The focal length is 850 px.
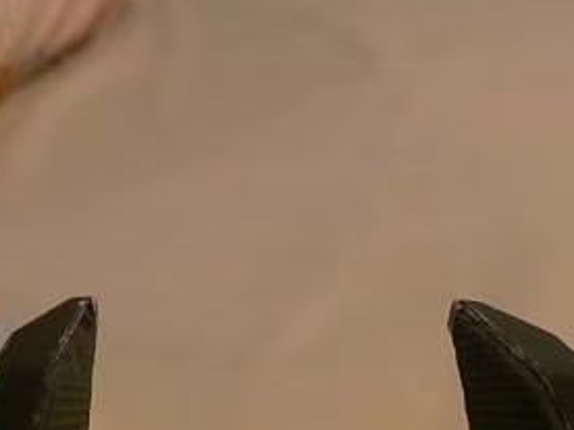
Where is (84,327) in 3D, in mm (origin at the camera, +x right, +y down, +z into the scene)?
(-26, 14, 104)

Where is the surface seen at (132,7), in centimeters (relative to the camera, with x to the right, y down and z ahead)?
(-14.1, -18.9, 75.6)

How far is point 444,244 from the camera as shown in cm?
46.0

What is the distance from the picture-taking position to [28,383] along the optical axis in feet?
0.273

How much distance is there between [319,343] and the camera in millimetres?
399

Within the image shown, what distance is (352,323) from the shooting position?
0.410 meters

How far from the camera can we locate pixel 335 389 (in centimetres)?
37.5

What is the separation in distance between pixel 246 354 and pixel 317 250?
0.085 meters

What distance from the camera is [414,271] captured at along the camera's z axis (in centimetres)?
44.2

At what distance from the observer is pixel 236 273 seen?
1.456 feet

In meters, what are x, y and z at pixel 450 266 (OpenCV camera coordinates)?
(0.083, 0.027, 0.444)

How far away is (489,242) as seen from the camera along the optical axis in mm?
462

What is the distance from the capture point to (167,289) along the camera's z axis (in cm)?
43.5
